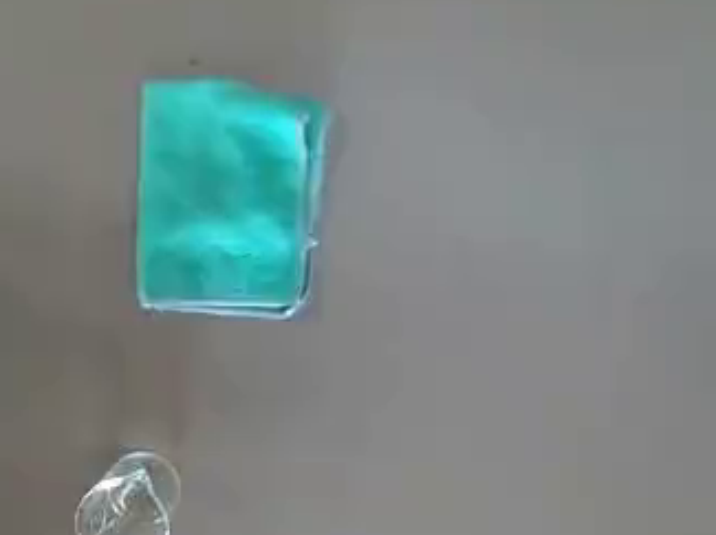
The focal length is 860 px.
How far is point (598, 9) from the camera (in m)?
0.530
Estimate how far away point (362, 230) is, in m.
0.559
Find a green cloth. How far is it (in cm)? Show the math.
Position in the image: (228, 150)
Opposite edges: (225, 312), (236, 81)
Span in the image = √((236 - 225)² + (312 - 81)²) = 231 px
Actual span ≈ 14.7 cm
Distance = focal length × actual span / span in the image = 860 × 14.7 / 231 = 54.7 cm
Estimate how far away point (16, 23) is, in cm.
55.1
